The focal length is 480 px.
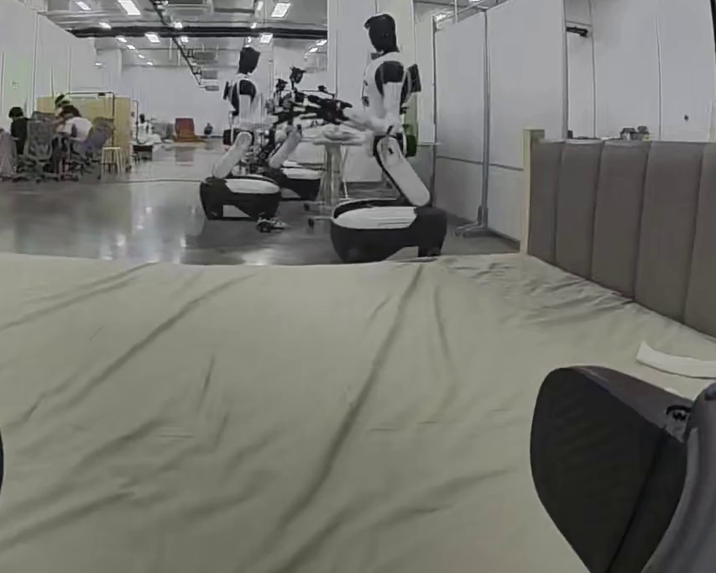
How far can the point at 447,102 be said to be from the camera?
4.290 metres

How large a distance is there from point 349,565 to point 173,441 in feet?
0.835

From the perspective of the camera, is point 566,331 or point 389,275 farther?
point 389,275

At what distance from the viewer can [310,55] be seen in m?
7.792

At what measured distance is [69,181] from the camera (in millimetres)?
6164

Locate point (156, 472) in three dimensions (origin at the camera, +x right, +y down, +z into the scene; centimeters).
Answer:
(-20.1, 21.1, 46.8)

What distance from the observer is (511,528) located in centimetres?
43.7

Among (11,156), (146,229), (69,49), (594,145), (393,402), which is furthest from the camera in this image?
(69,49)

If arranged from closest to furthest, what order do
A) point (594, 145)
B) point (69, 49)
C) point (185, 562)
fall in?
point (185, 562)
point (594, 145)
point (69, 49)

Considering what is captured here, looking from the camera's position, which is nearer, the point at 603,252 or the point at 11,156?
the point at 603,252

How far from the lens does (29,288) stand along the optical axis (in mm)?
912

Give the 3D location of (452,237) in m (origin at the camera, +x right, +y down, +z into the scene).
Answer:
(0.763, -0.372, 3.853)

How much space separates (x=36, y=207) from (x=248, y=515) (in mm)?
5137

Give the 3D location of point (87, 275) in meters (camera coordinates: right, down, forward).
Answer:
(-0.652, 0.002, 1.048)

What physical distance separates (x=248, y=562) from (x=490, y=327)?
0.665 m

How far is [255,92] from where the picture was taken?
3.874 m

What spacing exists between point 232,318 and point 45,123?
6.703 metres

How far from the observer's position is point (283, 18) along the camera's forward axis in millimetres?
7682

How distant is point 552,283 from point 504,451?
0.712 meters

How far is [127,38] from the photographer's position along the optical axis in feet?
22.838

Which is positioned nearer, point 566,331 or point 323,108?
point 566,331

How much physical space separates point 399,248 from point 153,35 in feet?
22.906

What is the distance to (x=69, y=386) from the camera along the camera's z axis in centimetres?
59.1
